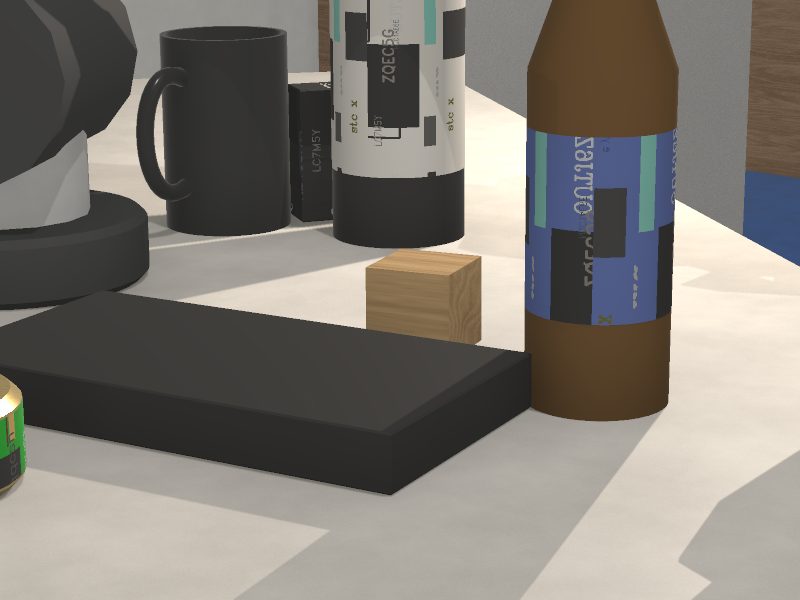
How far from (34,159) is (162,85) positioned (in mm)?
153

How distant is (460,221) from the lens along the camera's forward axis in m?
1.071

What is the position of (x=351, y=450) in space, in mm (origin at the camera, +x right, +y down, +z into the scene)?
(-17, 54, 678)

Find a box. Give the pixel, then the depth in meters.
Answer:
(260,388), 0.721 meters

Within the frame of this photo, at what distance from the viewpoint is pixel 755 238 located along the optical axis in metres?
4.137

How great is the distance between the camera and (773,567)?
610mm

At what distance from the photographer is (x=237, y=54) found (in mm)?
1058

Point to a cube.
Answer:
(426, 295)

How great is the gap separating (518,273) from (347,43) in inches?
6.34

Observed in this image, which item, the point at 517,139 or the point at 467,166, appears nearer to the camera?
the point at 467,166

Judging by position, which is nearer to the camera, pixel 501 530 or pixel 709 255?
pixel 501 530

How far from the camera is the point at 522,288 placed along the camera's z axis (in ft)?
3.158

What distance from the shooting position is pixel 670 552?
0.622 meters

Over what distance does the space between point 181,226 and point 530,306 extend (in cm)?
37.7

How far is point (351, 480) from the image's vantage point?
2.236ft

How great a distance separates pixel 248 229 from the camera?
42.73 inches

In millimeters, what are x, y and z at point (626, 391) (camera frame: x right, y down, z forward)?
(91, 37, 753)

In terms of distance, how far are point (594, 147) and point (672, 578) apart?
0.637 ft

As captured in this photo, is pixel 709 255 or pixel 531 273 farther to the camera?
pixel 709 255
